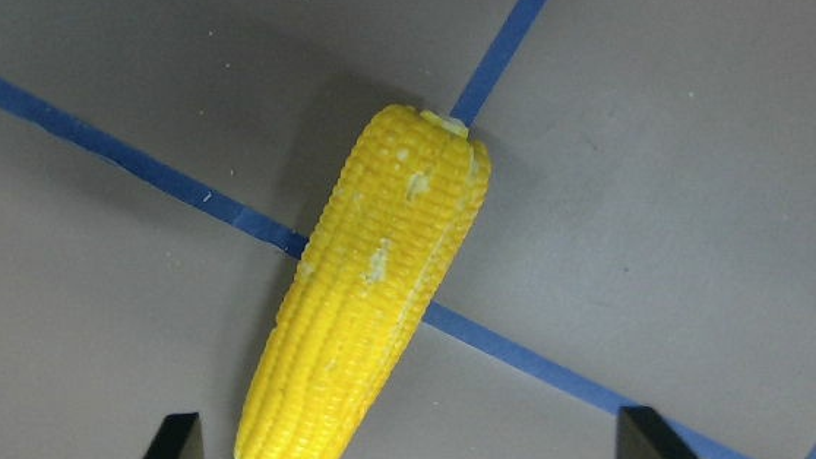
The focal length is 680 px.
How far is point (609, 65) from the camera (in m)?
0.273
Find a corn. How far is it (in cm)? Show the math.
Location: (398, 215)
Opposite edges: (286, 295), (401, 352)
Span in the image = √((401 − 286)² + (352 − 295)²) = 128 px
True span ≈ 4.5 cm
Distance = focal length × true span ÷ span in the image = 680 × 4.5 ÷ 128 = 23.9 cm
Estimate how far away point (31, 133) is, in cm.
25.8
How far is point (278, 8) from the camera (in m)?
0.258
